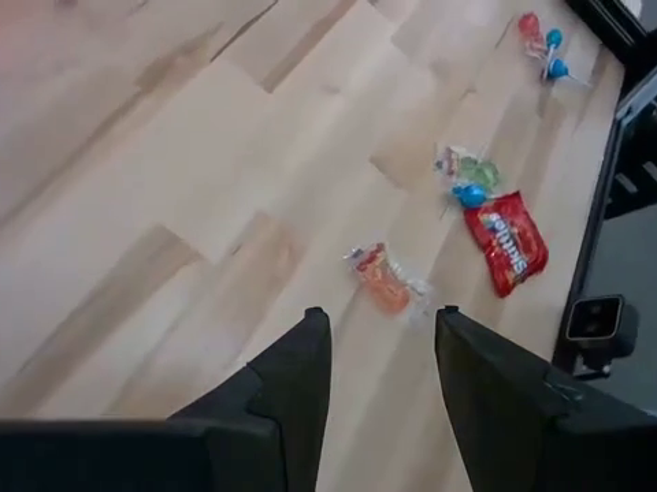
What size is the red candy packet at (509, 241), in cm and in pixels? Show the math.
Real size ≈ 7.2 cm
Edge pixels: (492, 202), (525, 278)
Apparent size = √((525 − 492)² + (278 − 202)²) = 83 px
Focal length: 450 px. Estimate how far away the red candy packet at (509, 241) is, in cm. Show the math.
Depth = focal length × real size / apparent size = 450 × 7.2 / 83 = 39.0 cm
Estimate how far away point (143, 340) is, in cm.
24.0
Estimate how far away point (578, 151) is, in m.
0.49
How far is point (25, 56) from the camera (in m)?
0.25
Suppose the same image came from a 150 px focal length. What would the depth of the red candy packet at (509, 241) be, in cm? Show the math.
Depth = focal length × real size / apparent size = 150 × 7.2 / 83 = 13.0 cm
